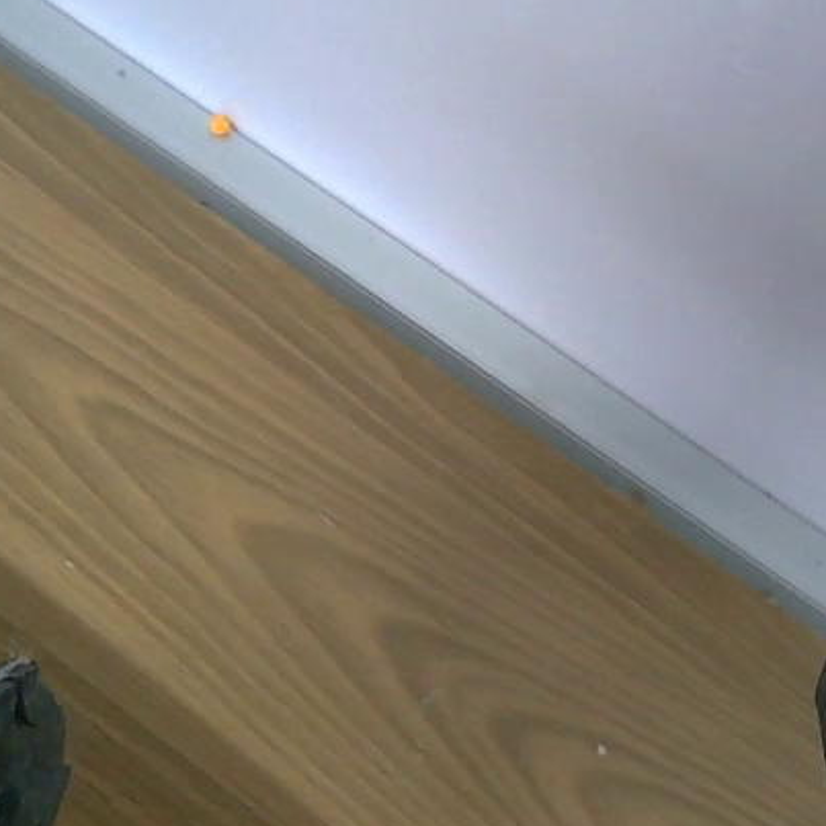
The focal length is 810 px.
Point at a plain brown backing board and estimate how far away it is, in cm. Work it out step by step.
Location: (374, 661)
Opposite edges: (74, 778), (382, 333)
Size in the image = √((382 - 74)² + (778 - 333)²) = 541 px
Actual size ≈ 11.5 cm
Distance from the camera = focal length · actual size / size in the image = 810 · 11.5 / 541 = 17.2 cm
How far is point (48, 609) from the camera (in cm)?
15.8
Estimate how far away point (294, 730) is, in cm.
15.8
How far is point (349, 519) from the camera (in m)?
0.178
